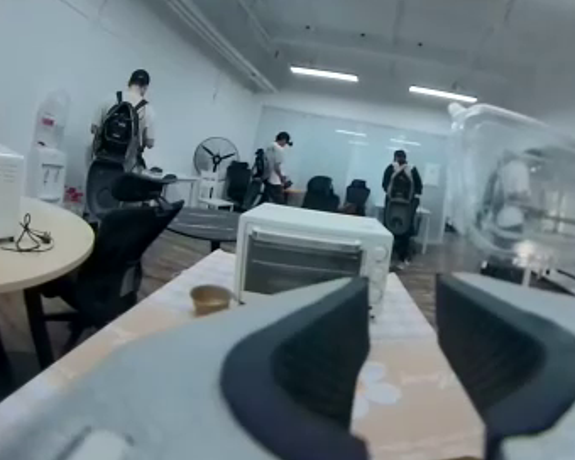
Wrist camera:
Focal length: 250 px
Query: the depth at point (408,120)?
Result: The depth is 456 centimetres.
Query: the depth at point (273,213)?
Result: The depth is 81 centimetres.
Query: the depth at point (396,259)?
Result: The depth is 374 centimetres.
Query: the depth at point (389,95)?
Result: The depth is 457 centimetres.
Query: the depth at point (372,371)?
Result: The depth is 56 centimetres.
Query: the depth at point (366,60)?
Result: The depth is 424 centimetres.
